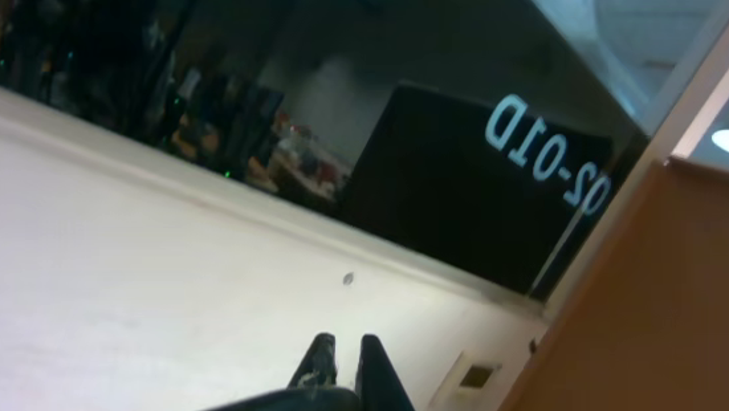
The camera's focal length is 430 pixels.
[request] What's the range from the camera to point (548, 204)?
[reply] 85.7 cm
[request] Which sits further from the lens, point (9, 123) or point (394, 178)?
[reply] point (394, 178)
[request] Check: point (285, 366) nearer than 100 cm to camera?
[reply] yes
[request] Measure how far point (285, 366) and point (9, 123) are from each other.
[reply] 45.0 cm
